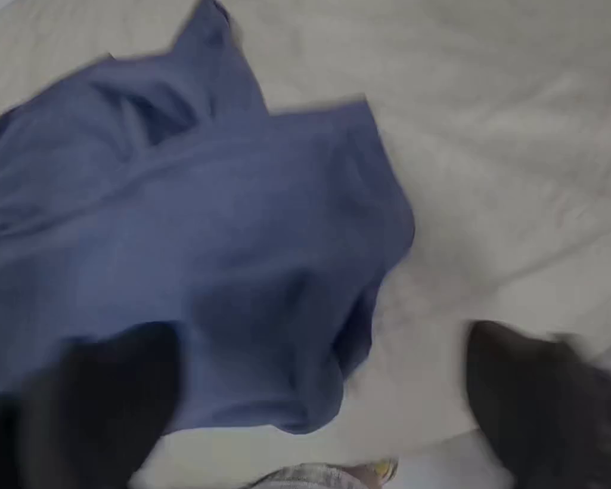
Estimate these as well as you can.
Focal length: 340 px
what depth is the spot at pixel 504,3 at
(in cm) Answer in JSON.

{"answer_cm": 20.5}

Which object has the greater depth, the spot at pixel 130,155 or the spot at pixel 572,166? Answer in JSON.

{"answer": "spot at pixel 130,155"}

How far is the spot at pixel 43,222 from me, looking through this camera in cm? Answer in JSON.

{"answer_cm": 23.0}

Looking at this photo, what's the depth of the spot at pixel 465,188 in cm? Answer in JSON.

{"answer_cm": 17.2}

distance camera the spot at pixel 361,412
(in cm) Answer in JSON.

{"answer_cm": 15.5}

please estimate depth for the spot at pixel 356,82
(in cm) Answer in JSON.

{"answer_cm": 20.6}

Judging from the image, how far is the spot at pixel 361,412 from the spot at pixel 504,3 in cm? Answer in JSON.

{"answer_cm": 32.5}

